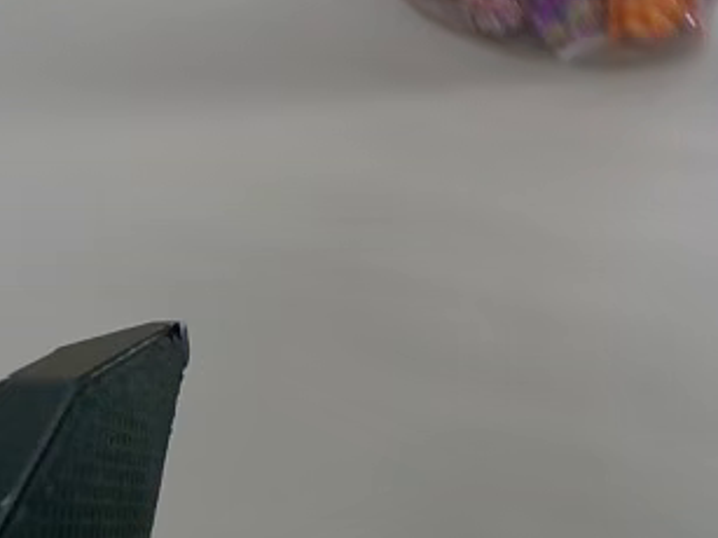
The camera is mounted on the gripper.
Okay, pixel column 618, row 29 versus pixel column 31, row 426: which one's closer to the camera? Reply in plain English. Of pixel column 618, row 29 and pixel column 31, row 426, the one in front from the camera's view is pixel column 31, row 426.
Give me the range from the camera to pixel column 674, row 69. Reply in plain English. The depth of pixel column 674, row 69 is 29.3 cm.
Could you estimate how far pixel column 445, row 10 is from the camera? Reply in plain English. The distance between the lens and pixel column 445, row 10 is 31.5 cm.
Using depth, how far is pixel column 445, row 10 from pixel column 674, row 69? Reply in plain English. Taking depth into account, pixel column 445, row 10 and pixel column 674, row 69 are 7.9 cm apart.
Pixel column 31, row 426 to pixel column 618, row 29, how far? Reply in plain English. Straight-line distance, pixel column 31, row 426 to pixel column 618, row 29: 26.9 cm.
